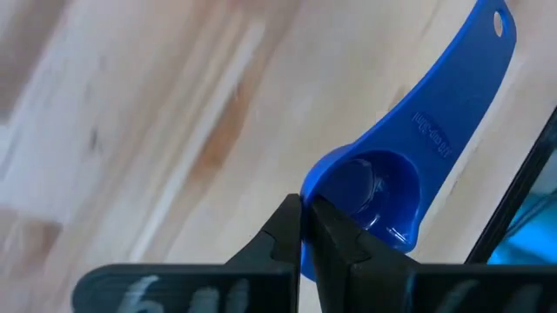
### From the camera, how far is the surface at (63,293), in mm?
It's about 161 millimetres away.

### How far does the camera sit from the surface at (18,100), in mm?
The depth is 140 millimetres.

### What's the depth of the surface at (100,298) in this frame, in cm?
4 centimetres from the camera.

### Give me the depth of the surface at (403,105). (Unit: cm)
Somewhere near 10 centimetres.

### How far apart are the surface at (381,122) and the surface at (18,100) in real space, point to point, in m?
roughly 0.17 metres

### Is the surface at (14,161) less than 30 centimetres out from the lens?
yes

